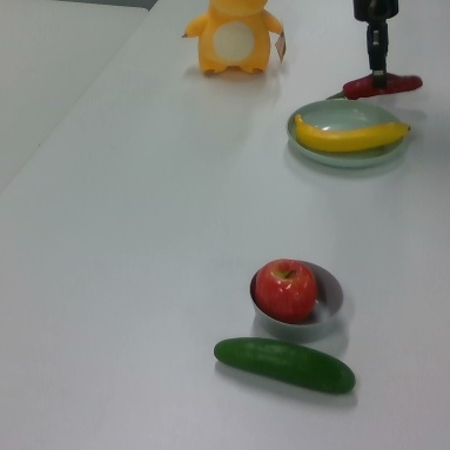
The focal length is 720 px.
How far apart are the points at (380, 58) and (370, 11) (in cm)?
8.2
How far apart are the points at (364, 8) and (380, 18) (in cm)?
3.0
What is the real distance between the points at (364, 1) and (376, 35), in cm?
6.2
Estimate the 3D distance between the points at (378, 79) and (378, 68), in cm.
3.0
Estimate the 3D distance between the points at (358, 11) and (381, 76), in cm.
12.7
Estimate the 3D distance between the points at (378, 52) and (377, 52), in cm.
0.2
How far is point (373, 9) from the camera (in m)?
1.226
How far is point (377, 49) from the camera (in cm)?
123.0
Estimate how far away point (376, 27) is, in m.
1.238
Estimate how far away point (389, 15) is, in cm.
123.0
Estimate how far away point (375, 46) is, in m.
1.227
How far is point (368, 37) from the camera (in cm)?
126.8
